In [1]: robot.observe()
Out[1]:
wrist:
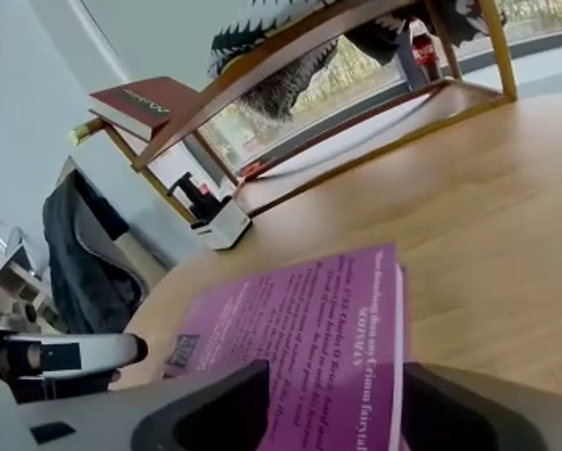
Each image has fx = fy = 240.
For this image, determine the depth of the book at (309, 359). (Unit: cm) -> Maybe 12.7 centimetres.
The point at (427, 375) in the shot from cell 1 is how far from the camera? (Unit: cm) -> I'd estimate 6.2 centimetres.
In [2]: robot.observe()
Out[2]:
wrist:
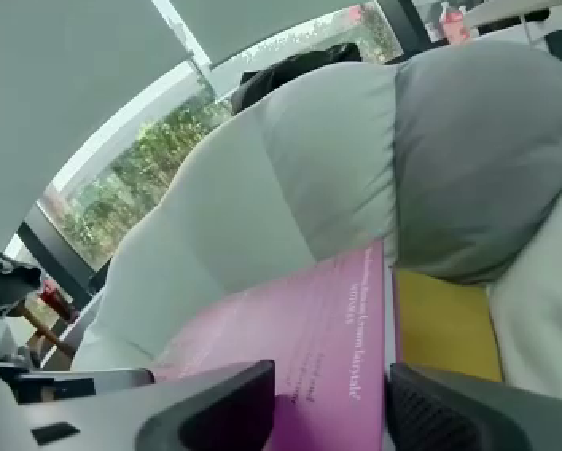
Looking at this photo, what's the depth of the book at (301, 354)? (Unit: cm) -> The camera is 10.5 centimetres from the book at (301, 354).
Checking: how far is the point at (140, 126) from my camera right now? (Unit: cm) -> 85.7 centimetres or so.
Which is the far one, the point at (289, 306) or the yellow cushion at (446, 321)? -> The yellow cushion at (446, 321), it's more distant.
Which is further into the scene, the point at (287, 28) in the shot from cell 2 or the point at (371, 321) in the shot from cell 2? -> The point at (287, 28) in the shot from cell 2 is the more distant one.
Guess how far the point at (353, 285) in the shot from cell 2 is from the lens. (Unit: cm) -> I'd estimate 12.0 centimetres.
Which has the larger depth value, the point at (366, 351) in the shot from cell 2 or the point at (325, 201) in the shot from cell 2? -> The point at (325, 201) in the shot from cell 2 is further away.
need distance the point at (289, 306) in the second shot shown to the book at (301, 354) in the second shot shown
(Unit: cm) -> Straight line: 3.3 centimetres.
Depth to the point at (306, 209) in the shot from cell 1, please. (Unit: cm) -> 35.3 centimetres from the camera.
